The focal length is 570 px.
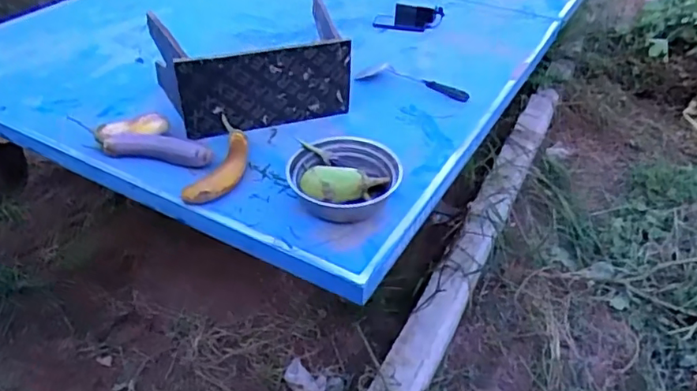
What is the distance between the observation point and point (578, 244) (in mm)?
1791

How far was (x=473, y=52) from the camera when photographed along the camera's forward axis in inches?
60.49

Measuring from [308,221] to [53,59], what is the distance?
880 millimetres

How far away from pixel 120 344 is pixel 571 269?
4.243 feet

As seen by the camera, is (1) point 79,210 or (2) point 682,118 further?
(2) point 682,118

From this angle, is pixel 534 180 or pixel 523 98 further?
pixel 523 98

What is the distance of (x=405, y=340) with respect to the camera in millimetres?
1400

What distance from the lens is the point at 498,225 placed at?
177.0 cm

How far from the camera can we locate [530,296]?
1.584m

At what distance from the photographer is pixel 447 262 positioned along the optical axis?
1614 millimetres

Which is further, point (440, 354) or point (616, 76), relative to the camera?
point (616, 76)

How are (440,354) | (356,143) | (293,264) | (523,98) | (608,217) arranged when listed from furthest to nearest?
(523,98) > (608,217) > (440,354) > (356,143) > (293,264)

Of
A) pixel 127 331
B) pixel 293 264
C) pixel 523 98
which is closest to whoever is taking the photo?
pixel 293 264

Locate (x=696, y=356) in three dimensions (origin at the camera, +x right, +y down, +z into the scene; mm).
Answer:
(862, 400, 1442)

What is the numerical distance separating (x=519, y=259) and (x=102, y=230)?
132.5 cm

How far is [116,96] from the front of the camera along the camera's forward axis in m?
1.386

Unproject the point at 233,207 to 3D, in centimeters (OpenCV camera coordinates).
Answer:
(-21.7, 2.3, 107.9)

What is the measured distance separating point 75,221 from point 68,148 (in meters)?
0.729

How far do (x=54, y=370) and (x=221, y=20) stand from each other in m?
1.040

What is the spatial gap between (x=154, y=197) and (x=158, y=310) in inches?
22.90

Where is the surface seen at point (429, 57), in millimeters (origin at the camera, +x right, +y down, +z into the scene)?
(216, -370, 1534)

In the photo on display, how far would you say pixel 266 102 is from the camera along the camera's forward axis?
1260mm

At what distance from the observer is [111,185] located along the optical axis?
1.166 metres
